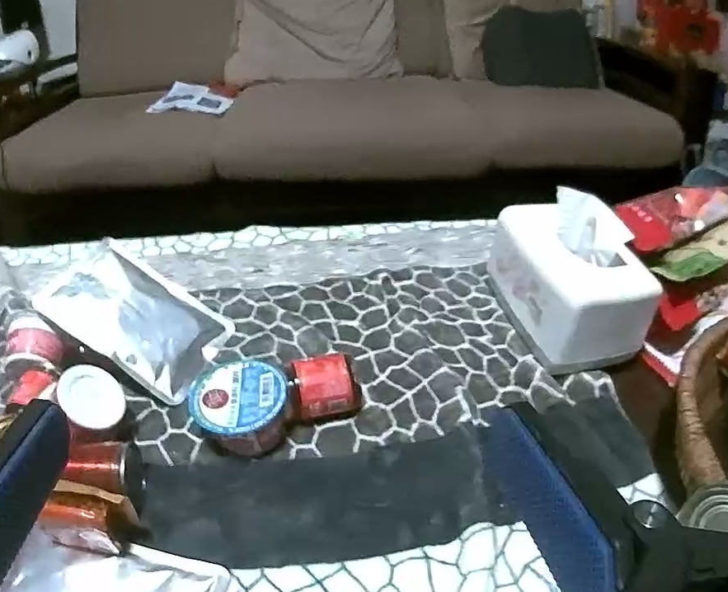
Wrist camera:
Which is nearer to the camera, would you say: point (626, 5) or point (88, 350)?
point (88, 350)
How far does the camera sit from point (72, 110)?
50.7 in
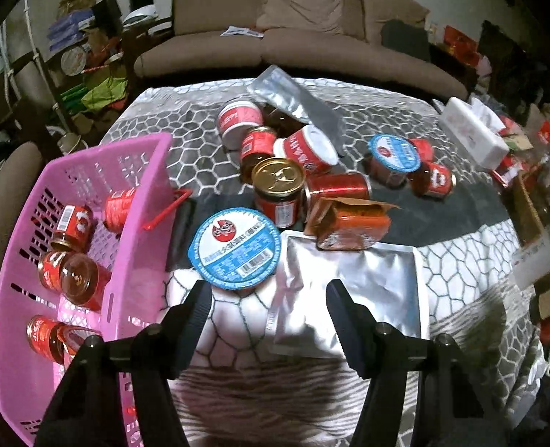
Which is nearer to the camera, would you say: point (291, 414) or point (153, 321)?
point (291, 414)
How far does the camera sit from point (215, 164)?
11.5 in
